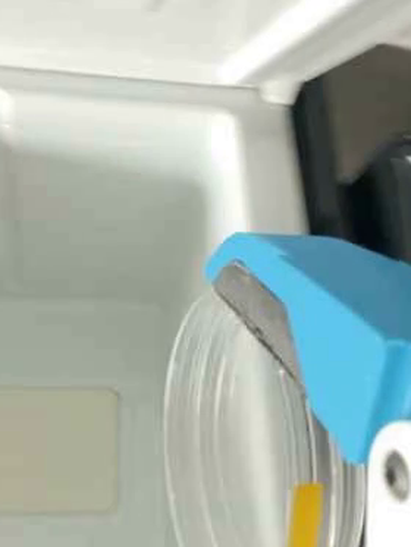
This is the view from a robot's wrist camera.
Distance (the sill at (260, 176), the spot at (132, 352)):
0.30 meters
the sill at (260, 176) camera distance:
0.36 meters
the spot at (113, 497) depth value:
0.54 meters
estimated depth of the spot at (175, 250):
0.54 meters
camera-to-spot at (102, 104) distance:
0.36 meters
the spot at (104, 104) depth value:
0.36 meters
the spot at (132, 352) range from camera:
0.62 meters
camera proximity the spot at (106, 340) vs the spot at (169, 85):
The spot at (169, 85)
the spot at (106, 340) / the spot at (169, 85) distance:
0.31 meters
